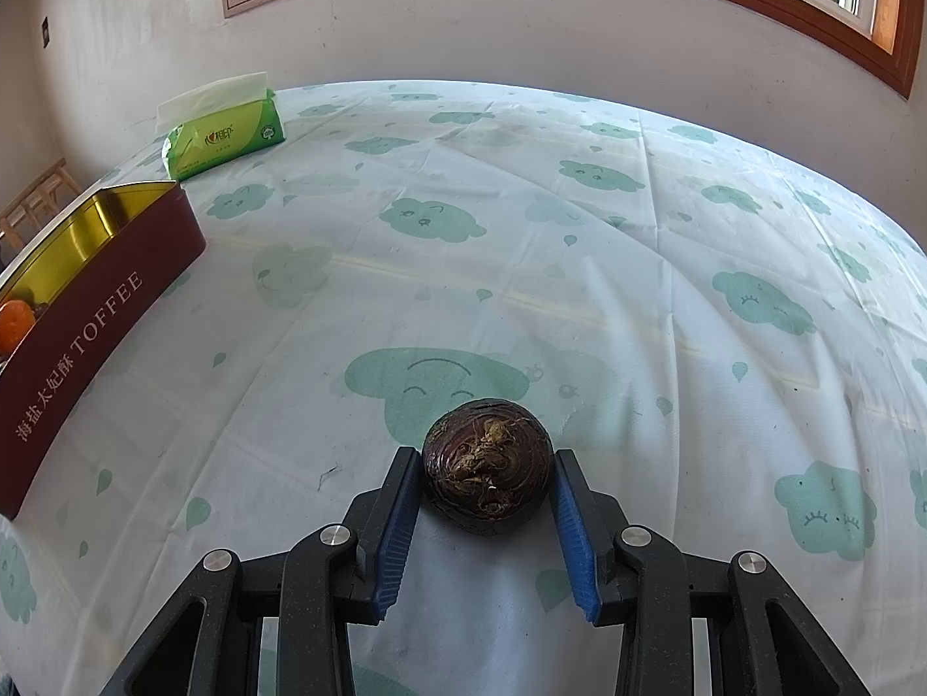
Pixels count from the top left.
Give the position of the green tissue pack in the camera frame (x right, y down, z forward), in millimetres.
(-257, -234, 291)
